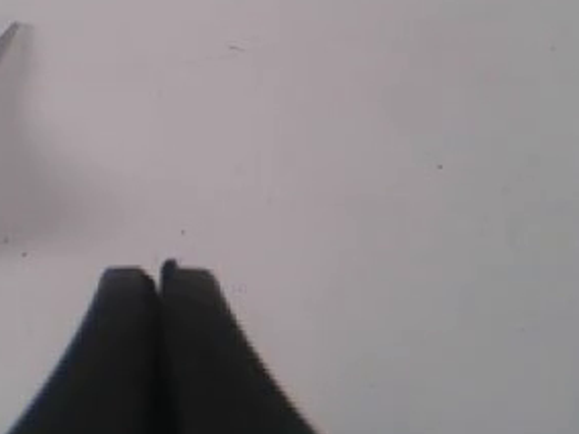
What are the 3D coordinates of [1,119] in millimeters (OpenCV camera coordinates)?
(-92, -30, 311)

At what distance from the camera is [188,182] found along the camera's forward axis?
0.990ft

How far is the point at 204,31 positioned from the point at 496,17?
0.337ft

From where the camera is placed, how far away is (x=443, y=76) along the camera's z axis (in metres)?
0.340

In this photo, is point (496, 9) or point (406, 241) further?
point (496, 9)

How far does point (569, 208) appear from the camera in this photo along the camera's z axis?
309 millimetres

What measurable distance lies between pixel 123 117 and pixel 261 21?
0.220 feet

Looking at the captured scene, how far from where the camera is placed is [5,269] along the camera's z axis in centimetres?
27.7

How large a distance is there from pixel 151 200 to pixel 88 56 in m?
0.067

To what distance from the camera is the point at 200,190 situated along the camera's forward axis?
301 millimetres

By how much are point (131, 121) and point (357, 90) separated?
0.075m

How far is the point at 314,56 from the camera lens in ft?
1.120

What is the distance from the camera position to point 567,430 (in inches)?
10.40

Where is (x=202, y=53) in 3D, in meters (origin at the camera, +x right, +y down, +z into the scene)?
(-0.029, -0.055, 0.338)

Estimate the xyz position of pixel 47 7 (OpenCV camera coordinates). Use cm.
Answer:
(-8.6, -7.4, 34.6)

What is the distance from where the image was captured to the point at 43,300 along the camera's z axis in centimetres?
27.2

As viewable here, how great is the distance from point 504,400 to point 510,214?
60 millimetres

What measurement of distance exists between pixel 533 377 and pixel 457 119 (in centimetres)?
9.0

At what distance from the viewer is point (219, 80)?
33.0 cm
